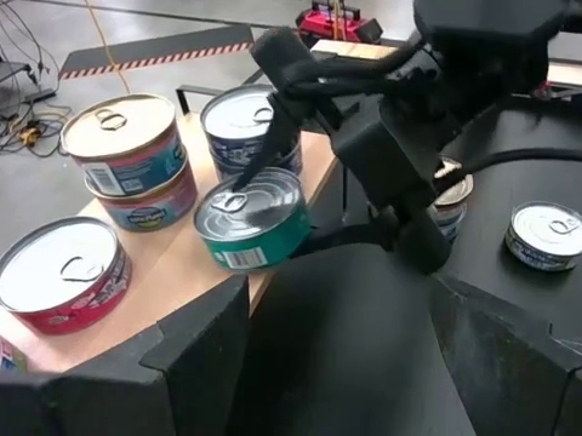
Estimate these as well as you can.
How far from the camera would you say the teal can at (251, 218) is?
The depth is 28.9 cm.

So how far away from us is the spot at (429, 384) in this picture?
The depth is 36.7 cm.

Find the distance between the shelf at (176, 273) and the spot at (51, 45).
Estimated: 386.8 cm.

Measure the spot at (17, 61) to the teal can at (251, 218), straight line.
roughly 372.3 cm

Not the pixel distance, the real one: how far is the spot at (343, 333) from the spot at (473, 374)?
approx 34.4 cm

Estimate the camera's range to the spot at (256, 297).
I'd say 28.9 cm.

